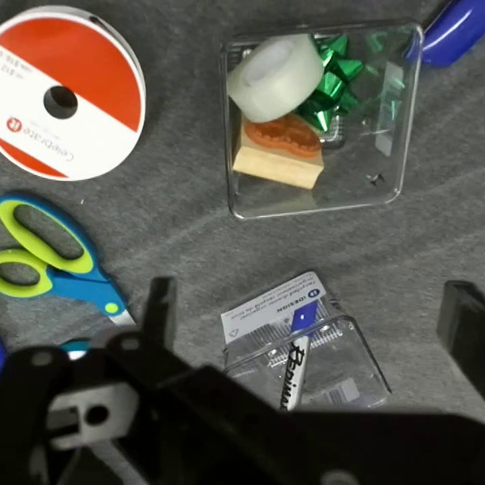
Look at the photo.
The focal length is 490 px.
The vector from the wooden stamp @ x=278, y=162 to the marker @ x=298, y=361 has a length of 0.182 meters.
The shiny green bow @ x=333, y=88 and the red-and-white spool @ x=96, y=142 are 0.150 meters apart.
The physical width of the white tape roll @ x=277, y=75 comes out to 0.053 meters.
Ranking the marker @ x=298, y=361 and the white tape roll @ x=277, y=75 by depth, the farther comes out as the marker.
